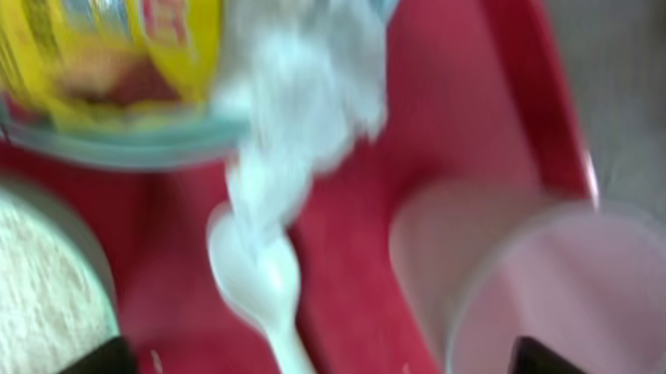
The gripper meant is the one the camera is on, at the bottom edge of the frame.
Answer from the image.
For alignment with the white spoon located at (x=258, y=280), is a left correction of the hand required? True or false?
true
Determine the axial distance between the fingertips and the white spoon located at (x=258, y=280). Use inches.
3.7 in
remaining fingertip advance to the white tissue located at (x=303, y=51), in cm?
6.9 cm
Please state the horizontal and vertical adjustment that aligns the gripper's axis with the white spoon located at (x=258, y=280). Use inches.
left by 1.1 in, then down by 2.0 in
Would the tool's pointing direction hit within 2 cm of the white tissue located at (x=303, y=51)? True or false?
false
